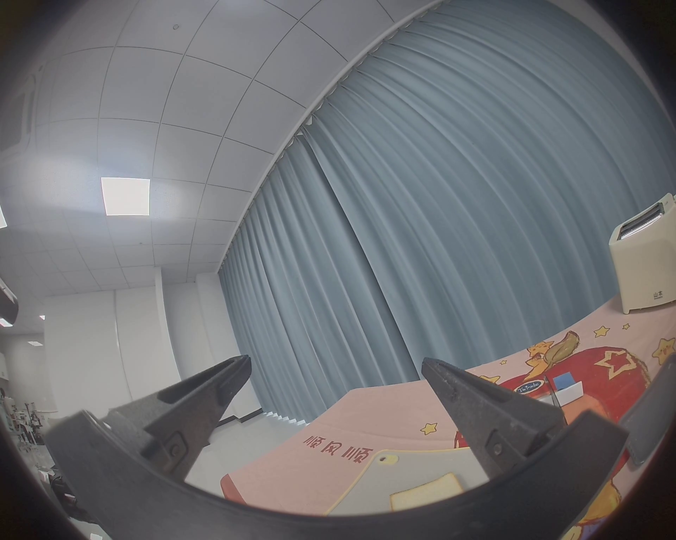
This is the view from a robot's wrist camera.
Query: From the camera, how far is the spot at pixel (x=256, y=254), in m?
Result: The spot at pixel (x=256, y=254) sits about 2.170 meters away.
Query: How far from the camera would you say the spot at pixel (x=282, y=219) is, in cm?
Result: Maybe 174.8 centimeters.
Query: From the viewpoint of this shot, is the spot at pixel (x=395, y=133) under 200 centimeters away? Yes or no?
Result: Yes
